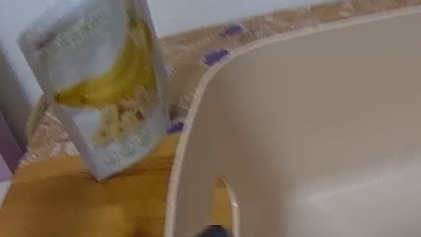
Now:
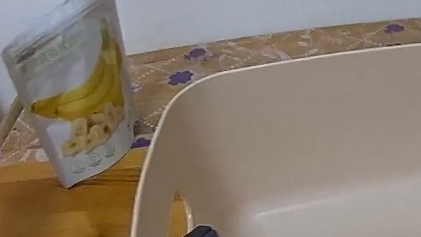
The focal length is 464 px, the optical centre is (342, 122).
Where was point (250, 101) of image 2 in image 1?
[297, 71]
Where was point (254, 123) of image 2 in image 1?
[302, 96]
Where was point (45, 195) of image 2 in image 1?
[79, 190]
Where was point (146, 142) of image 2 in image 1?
[180, 126]
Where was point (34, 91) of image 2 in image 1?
[57, 79]
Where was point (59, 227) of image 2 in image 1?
[93, 223]
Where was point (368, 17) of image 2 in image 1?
out of view
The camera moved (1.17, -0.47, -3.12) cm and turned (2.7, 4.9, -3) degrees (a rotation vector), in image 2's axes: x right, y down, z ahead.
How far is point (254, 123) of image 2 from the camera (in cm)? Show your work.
Same point in image 1: (302, 96)
Lens distortion: small
Without the rotation = (302, 96) rotated by (-2.7, -4.9, 3) degrees = (263, 115)
Parallax in x = 263 − 254 = 9 px, too small to triangulate
Depth ≈ 29.5 cm
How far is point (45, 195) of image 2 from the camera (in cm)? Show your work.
Same point in image 1: (79, 190)
Lens distortion: too large to triangulate
Depth ≈ 35.5 cm
